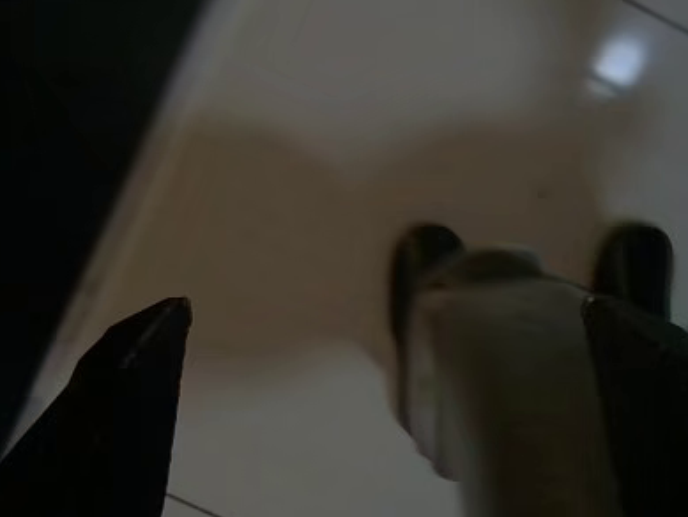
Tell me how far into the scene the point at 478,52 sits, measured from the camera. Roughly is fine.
24 in.
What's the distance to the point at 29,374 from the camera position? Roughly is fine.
24 in.
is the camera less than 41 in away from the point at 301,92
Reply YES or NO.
YES.
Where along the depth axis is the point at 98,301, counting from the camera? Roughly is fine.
24 in.
